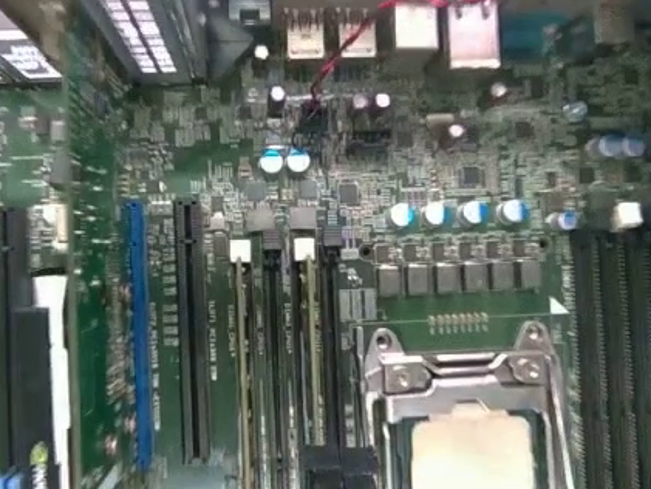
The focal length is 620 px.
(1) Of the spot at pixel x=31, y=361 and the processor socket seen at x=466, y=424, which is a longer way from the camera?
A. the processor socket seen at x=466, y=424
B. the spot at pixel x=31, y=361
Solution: A
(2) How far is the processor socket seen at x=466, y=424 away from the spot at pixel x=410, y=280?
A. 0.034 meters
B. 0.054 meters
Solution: B
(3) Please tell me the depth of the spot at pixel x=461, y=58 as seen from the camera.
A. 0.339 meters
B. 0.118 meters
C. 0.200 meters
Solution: C
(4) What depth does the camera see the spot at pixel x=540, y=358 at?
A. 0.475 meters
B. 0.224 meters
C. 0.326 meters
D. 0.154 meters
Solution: B
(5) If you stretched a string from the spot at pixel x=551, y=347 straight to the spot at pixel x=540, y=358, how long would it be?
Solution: 0.007 meters
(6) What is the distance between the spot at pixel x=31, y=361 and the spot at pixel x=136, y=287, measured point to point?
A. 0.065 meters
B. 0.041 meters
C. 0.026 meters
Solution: A
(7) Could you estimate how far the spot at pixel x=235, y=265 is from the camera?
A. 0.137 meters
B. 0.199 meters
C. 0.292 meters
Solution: B
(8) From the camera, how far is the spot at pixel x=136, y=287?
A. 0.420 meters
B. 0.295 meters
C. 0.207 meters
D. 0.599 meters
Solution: C
